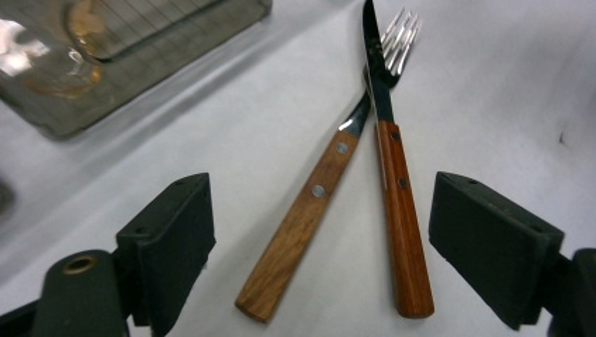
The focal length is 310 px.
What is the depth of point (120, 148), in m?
0.150
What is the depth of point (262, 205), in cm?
15.0
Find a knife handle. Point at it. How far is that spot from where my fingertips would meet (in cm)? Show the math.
Where the fingertips would meet: at (323, 188), depth ≈ 11.4 cm
Knife handle: at (412, 295), depth ≈ 13.4 cm
Ahead = object depth − fingertip depth = 13.4 − 11.4 = 2.0 cm
Right of the fingertips ≈ 4.1 cm
Down from the fingertips ≈ 4.8 cm
Straight-line distance = √(ahead² + right² + down²) = √(2.0² + 4.1² + 4.8²) = 6.6 cm
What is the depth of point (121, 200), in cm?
14.0
